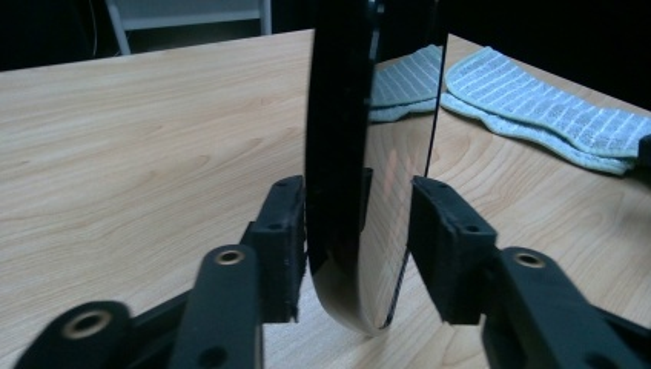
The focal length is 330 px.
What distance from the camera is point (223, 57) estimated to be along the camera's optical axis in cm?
42.7

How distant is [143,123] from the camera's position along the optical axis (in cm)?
30.2

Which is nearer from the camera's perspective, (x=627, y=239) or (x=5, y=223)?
(x=5, y=223)

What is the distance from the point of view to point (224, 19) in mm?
1736

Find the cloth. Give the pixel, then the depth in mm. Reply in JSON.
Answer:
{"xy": [538, 108], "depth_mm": 367}

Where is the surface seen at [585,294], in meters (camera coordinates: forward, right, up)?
(0.210, 0.165, -0.069)

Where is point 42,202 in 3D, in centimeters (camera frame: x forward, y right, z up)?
(22.3, -19.1, -1.1)

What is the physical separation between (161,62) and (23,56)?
4.482 ft

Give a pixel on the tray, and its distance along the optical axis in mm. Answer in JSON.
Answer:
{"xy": [341, 139], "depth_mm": 72}

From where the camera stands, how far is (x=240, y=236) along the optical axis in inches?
8.58

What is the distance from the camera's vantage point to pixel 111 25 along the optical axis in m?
1.493

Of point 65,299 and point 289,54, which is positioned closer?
point 65,299

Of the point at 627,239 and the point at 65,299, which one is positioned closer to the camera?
the point at 65,299

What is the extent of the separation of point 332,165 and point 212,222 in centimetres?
17.1

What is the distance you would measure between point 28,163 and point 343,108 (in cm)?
29.0

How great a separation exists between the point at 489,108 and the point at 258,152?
0.848 ft

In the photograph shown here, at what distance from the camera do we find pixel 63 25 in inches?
48.07

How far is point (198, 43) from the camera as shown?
194.2 cm

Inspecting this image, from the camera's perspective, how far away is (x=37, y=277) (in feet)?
0.601
